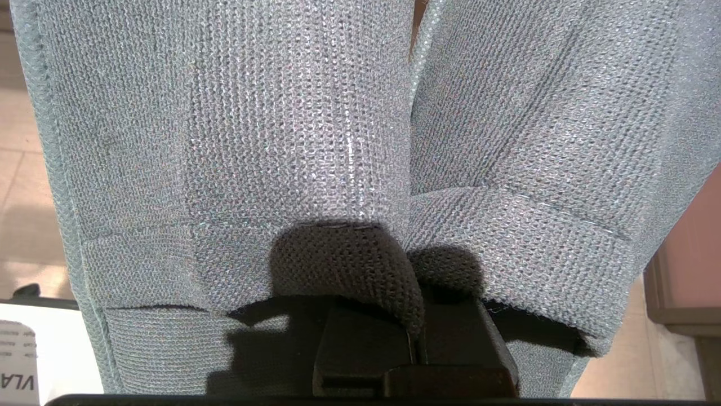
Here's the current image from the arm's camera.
Input: Compute the depth of pixel column 651, row 341 in camera coordinates. Use centimeters. Return JSON.
Output: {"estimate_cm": 64.2}
Input: Given pixel column 49, row 329 and pixel column 38, row 197, return the one farther from the camera. Return JSON.
Output: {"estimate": "pixel column 38, row 197"}
Input: How far away does pixel column 48, row 225 sit from the point where this was shot (centimeters)? Return JSON.
Output: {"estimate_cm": 63.2}
Input: quick check: pixel column 49, row 347 or pixel column 699, row 354 closer to cam? Return JSON.
Output: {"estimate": "pixel column 49, row 347"}
Input: Can you estimate how far pixel column 38, row 197 is from pixel column 651, row 341 (centimeters)? Return JSON.
Output: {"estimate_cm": 112.4}
Input: depth from camera for pixel column 631, row 315
Use centimeters. Return JSON.
Output: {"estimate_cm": 66.1}
Input: Pixel column 49, row 329 from pixel column 49, row 347, distance (centimeters)? Return JSON.
Output: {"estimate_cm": 1.7}
